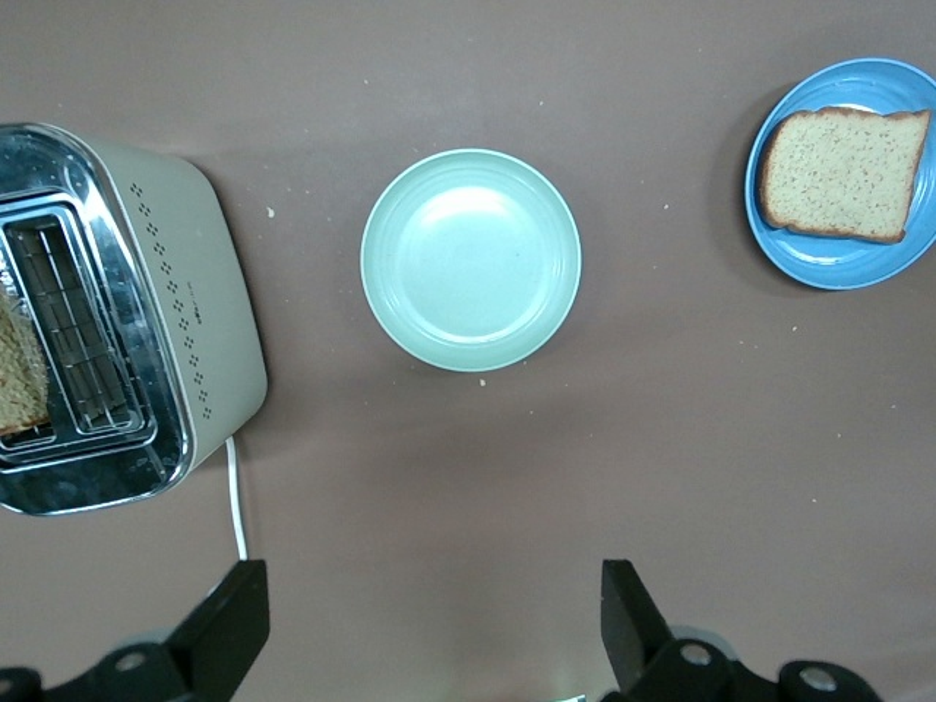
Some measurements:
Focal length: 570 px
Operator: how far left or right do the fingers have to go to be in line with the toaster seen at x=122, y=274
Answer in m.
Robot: left: 0.208
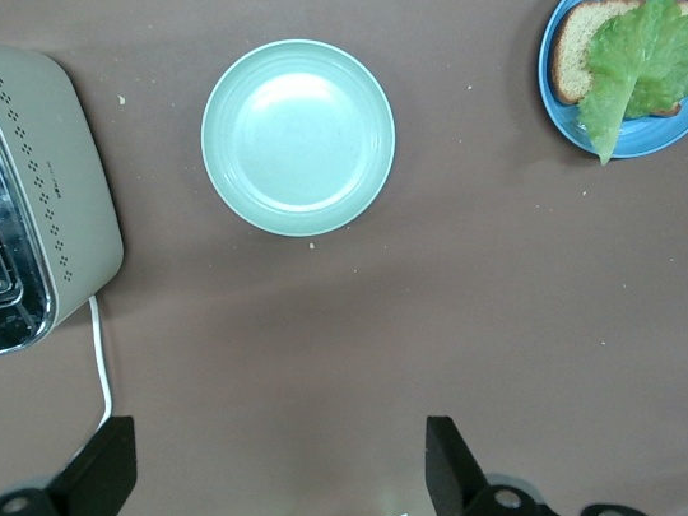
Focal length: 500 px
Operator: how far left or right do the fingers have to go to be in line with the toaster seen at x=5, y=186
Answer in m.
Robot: left: 0.213
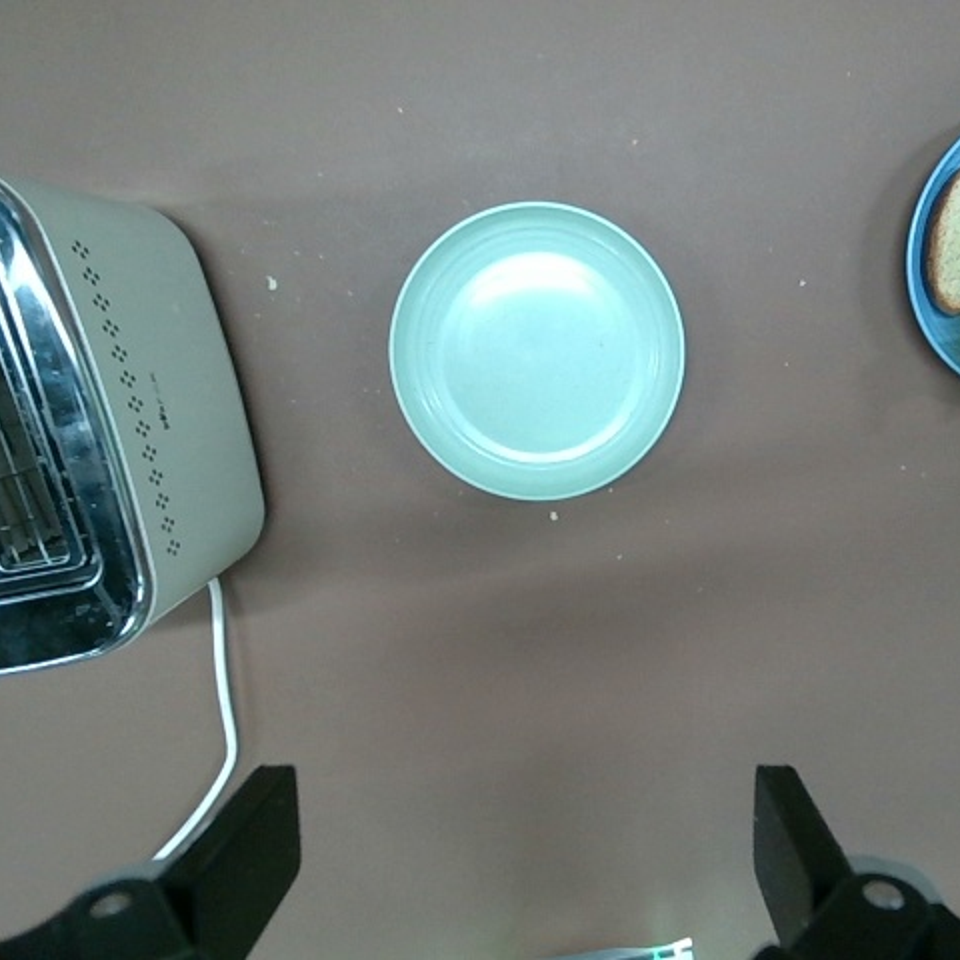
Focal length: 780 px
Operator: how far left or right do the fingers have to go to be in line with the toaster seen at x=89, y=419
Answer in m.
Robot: left: 0.226
